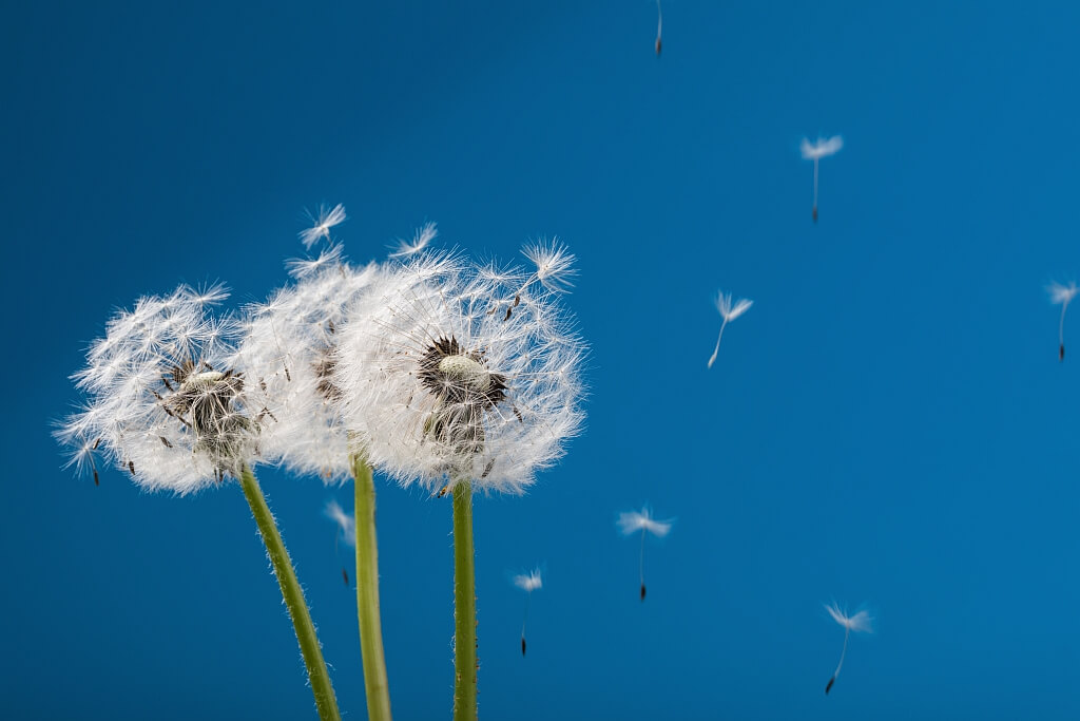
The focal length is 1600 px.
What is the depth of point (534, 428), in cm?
25.8
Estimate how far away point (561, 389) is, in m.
0.265
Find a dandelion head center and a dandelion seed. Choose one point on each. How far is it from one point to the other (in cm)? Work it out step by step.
Dandelion head center: at (211, 412), depth ≈ 25.9 cm
Dandelion seed: at (643, 527), depth ≈ 29.7 cm
Gap across the image ≈ 7.6 cm
Depth gap = 29.7 - 25.9 = 3.8 cm
Straight-line distance = sqrt(gap across the image^2 + depth gap^2) = sqrt(7.6^2 + 3.8^2) = 8.5 cm
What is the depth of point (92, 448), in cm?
27.2
